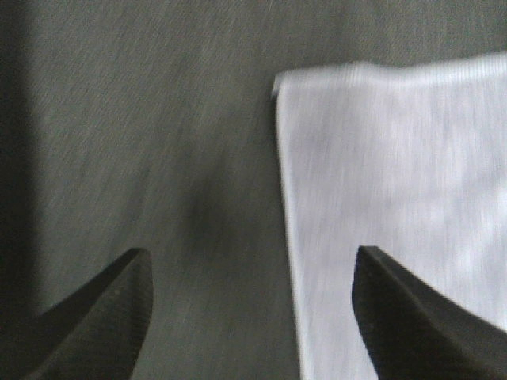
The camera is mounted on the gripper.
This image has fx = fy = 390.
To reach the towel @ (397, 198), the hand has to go right.
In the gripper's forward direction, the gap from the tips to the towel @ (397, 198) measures 0.09 metres.
